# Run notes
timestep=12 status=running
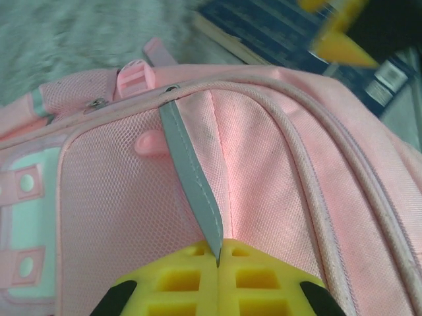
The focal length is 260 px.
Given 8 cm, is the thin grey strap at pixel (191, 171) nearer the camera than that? No
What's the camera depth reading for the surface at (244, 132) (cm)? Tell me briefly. 13.0 cm, roughly.
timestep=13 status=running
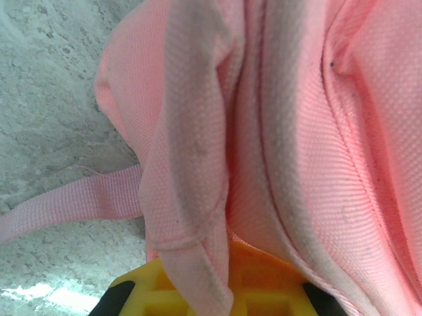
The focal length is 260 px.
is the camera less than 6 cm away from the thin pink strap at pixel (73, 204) No
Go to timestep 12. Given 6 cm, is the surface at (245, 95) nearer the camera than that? No
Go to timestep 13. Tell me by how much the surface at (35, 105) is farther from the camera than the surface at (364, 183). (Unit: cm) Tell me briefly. 4.3 cm farther.
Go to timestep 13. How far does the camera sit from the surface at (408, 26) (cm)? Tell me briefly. Somewhere near 5.6 cm.
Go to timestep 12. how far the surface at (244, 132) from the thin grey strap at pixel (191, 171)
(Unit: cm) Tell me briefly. It's about 4.0 cm.
